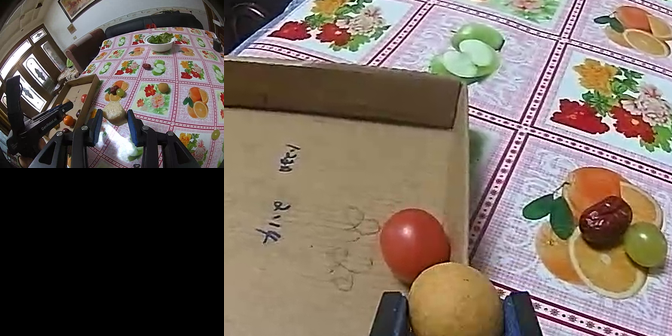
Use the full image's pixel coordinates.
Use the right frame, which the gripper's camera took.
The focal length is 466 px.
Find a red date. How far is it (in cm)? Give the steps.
Pixel: (603, 214)
Edges: (595, 202), (618, 245)
Apparent size = √((618 − 595)² + (245 − 202)²) = 49 px
Actual size ≈ 2.6 cm
Depth = focal length × actual size ÷ apparent size = 466 × 2.6 ÷ 49 = 24.7 cm
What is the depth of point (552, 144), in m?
0.297
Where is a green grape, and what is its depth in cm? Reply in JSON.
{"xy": [647, 242], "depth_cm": 22.9}
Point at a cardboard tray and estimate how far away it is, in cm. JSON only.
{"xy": [297, 84], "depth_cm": 27.9}
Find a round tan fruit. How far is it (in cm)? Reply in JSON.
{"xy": [457, 312], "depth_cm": 11.2}
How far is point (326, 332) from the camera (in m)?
0.195
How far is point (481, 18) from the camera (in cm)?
38.8
